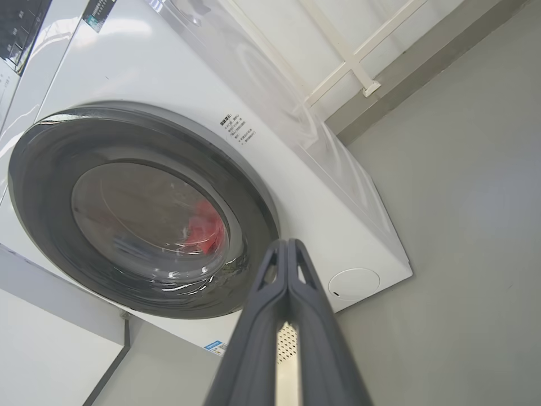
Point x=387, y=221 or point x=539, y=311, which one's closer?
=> point x=539, y=311
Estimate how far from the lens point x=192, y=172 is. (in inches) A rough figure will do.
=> 15
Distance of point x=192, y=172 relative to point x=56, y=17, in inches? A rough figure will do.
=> 10
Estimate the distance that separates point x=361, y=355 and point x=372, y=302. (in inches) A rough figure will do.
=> 4
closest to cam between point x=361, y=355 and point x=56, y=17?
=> point x=56, y=17
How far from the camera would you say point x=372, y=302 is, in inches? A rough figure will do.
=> 22
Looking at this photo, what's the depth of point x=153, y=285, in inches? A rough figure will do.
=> 23
